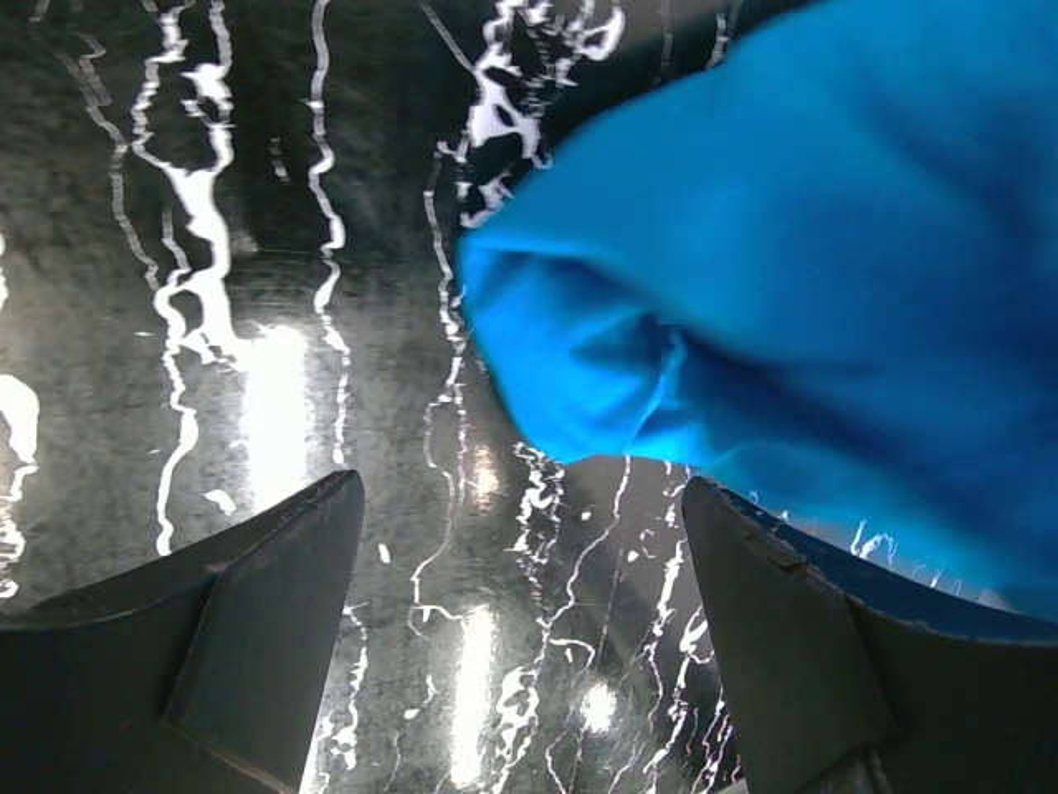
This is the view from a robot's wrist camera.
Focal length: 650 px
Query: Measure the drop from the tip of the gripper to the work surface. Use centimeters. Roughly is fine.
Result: I'd estimate 11 centimeters.
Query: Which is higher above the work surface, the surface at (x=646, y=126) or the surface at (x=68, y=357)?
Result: The surface at (x=646, y=126) is higher.
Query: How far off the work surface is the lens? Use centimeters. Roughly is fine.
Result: It's 22 centimeters up.
